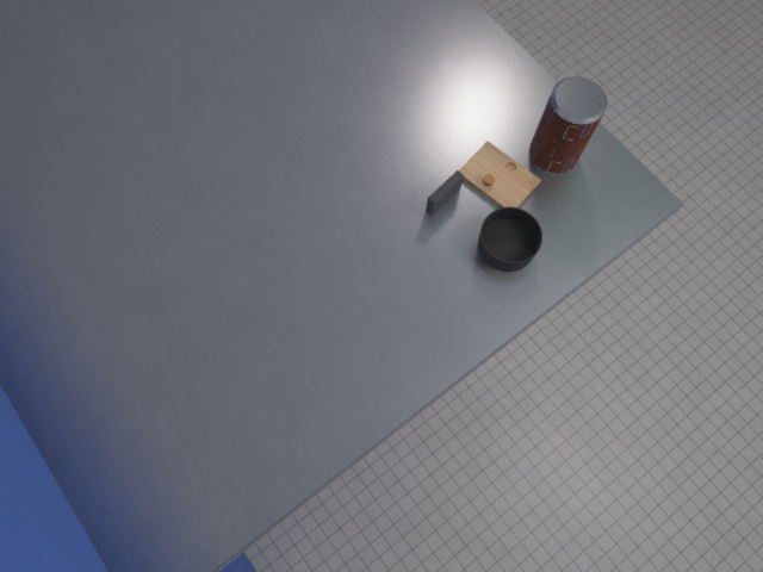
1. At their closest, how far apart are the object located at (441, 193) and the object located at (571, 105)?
about 10.5 centimeters
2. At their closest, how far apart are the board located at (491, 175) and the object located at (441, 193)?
about 1.3 centimeters
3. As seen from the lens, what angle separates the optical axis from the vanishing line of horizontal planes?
about 70 degrees
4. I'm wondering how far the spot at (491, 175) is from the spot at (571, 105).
about 13.5 centimeters
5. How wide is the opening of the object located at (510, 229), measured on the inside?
about 7.2 centimeters
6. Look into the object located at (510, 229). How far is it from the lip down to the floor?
about 2.8 centimeters
